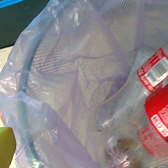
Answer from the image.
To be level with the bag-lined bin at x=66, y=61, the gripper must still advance 14 cm.
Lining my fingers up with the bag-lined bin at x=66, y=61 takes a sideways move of 4 cm to the left.
